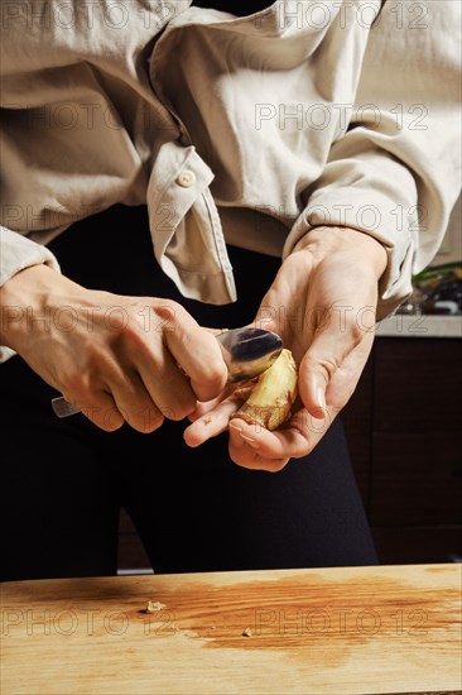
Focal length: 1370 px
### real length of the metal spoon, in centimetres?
16.1 cm

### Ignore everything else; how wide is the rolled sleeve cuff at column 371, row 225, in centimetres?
10.0 cm

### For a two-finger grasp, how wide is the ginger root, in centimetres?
2.9 cm

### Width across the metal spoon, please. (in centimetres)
3.2 cm

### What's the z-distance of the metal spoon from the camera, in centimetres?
92.9 cm

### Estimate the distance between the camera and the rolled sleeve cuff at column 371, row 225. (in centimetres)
106.3 cm

